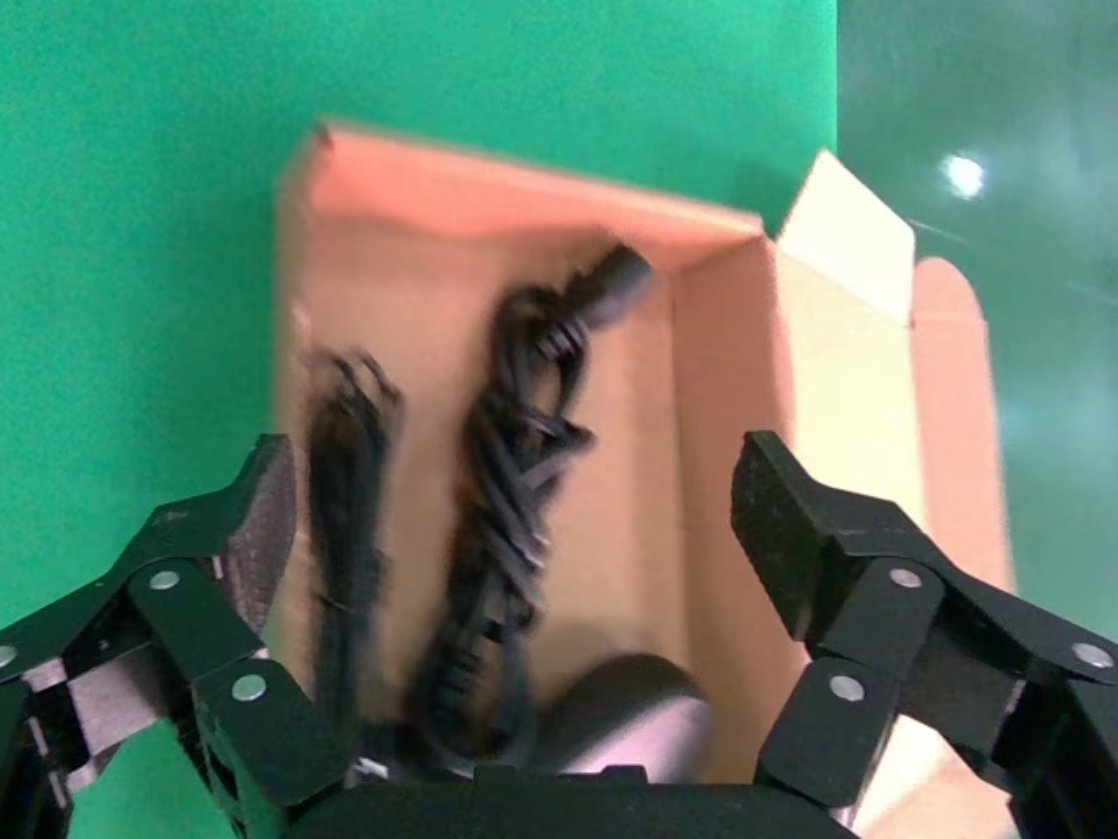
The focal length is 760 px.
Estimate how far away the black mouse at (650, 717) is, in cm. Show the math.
True span ≈ 6.3 cm
Endpoints: (545, 708), (709, 723)
Apparent span = √((709 − 545)² + (723 − 708)²) = 165 px
Distance = focal length × true span ÷ apparent span = 760 × 6.3 ÷ 165 = 29.0 cm
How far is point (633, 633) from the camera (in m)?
0.30
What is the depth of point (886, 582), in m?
0.10
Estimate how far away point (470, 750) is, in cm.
25.5
